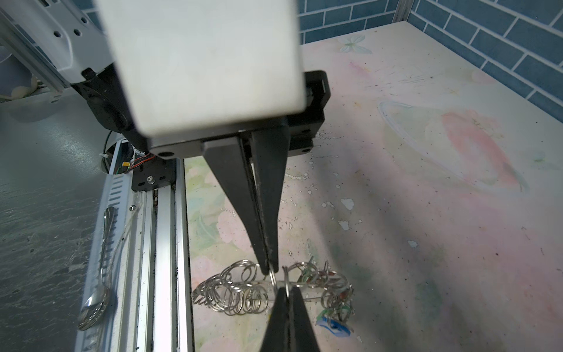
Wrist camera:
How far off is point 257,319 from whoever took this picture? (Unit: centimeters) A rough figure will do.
24
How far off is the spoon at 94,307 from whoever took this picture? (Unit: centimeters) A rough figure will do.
24
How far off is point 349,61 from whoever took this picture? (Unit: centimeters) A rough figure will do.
52
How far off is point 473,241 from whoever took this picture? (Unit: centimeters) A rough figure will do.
28
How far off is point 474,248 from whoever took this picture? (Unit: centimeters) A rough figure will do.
27
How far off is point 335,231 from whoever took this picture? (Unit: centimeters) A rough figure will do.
29
